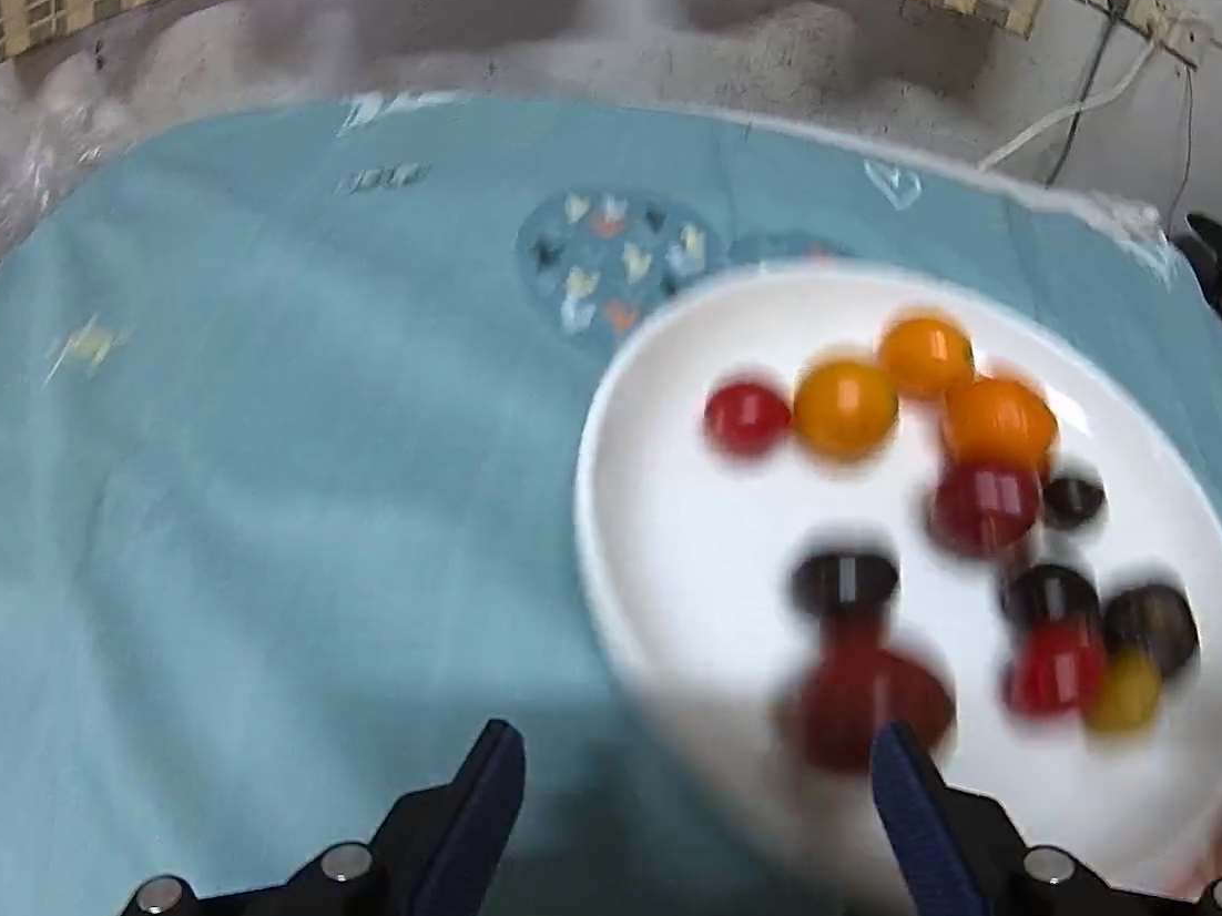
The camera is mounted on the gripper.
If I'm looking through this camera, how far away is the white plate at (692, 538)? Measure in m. About 0.208m from the camera.
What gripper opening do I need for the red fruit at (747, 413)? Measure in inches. About 1.1in, judging by the image.
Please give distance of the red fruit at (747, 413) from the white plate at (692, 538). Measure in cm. It's about 4.5cm.
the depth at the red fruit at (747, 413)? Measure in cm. Roughly 21.5cm.
